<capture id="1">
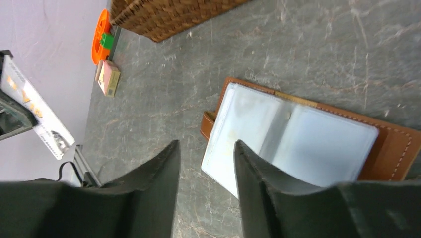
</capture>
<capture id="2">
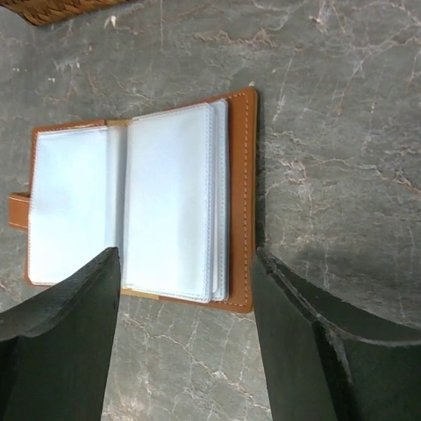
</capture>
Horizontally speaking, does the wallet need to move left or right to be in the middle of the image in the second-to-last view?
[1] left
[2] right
1
